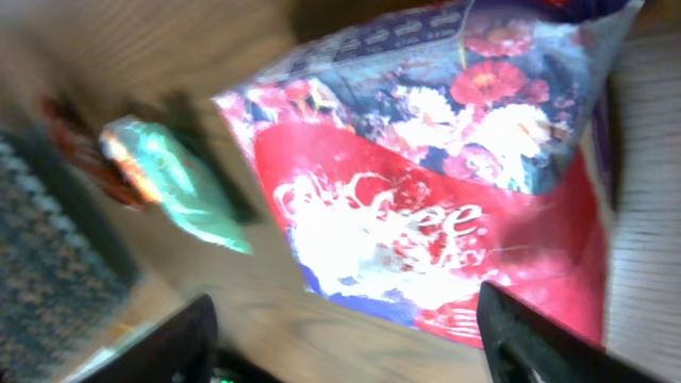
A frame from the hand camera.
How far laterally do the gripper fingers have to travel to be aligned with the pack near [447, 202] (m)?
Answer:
0.031 right
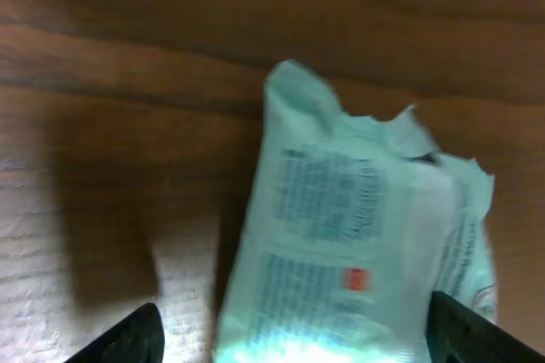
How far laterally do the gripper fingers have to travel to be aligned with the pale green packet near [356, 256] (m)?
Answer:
0.019 right
